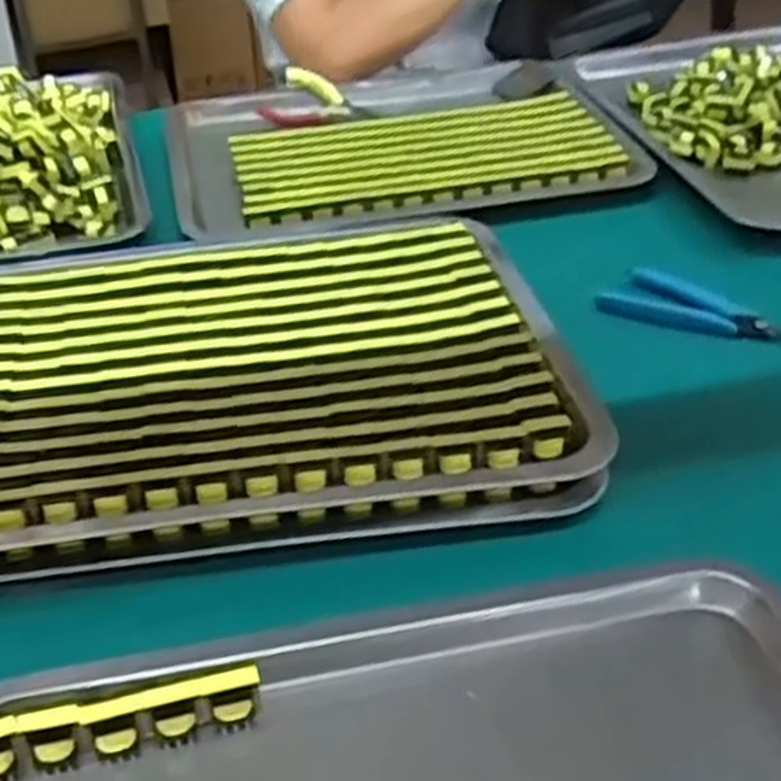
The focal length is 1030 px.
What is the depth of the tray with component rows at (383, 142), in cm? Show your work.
Endpoints: (175, 206), (642, 148)
Real size: about 42.3 cm
Size in pixels = sqrt((642 - 175)^2 + (206 - 148)^2) = 471 px
Distance = focal length * real size / size in pixels = 1030 * 42.3 / 471 = 92.5 cm
